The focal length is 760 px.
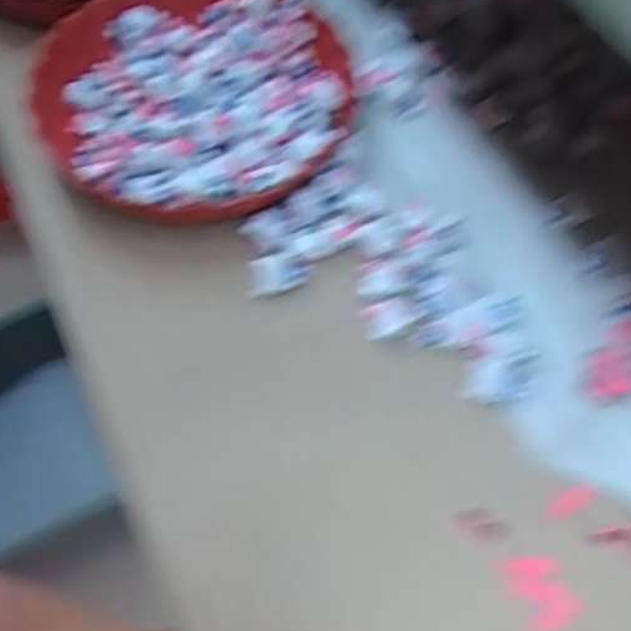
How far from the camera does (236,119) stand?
1.732ft

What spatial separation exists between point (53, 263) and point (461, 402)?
1.151ft

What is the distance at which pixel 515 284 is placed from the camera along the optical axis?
1.617ft

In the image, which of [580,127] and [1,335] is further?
[1,335]

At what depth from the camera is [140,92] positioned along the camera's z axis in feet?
1.848

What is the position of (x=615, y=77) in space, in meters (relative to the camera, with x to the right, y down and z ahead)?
(0.229, -0.182, 0.581)

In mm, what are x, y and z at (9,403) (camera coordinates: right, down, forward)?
(-470, 135, 1173)

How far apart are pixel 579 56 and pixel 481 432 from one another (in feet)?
1.031

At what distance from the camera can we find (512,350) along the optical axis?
0.476 m

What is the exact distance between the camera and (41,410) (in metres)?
1.168

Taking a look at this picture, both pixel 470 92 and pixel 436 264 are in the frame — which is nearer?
pixel 436 264

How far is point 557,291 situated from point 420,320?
0.090 meters

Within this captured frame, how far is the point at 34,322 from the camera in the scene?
1.103 metres

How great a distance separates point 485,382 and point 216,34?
0.360 meters

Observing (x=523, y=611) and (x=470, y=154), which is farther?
(x=470, y=154)

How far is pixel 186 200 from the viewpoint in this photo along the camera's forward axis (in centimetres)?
50.3

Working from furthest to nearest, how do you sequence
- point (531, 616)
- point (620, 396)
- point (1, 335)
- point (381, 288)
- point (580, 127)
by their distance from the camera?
point (1, 335), point (580, 127), point (381, 288), point (620, 396), point (531, 616)

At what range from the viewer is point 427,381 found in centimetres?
48.4

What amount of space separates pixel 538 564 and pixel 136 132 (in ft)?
1.298

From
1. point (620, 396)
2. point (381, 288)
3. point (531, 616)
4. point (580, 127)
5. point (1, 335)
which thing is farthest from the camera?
point (1, 335)

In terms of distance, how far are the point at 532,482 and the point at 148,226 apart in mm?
308

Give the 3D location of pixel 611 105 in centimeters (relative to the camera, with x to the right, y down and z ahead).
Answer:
(22.4, -15.8, 57.4)

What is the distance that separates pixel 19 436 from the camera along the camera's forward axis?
118.3 centimetres
